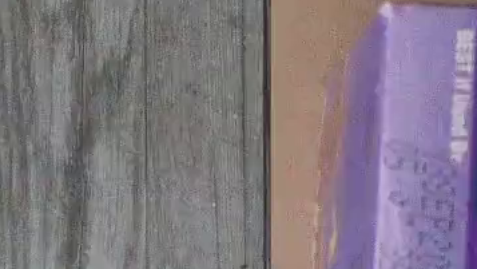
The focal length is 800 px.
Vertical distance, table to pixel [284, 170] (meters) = 0.00
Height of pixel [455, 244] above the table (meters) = 0.20
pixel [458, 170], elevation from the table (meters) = 0.20
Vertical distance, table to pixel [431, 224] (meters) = 0.20
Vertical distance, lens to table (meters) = 0.32
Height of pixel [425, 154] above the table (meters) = 0.20
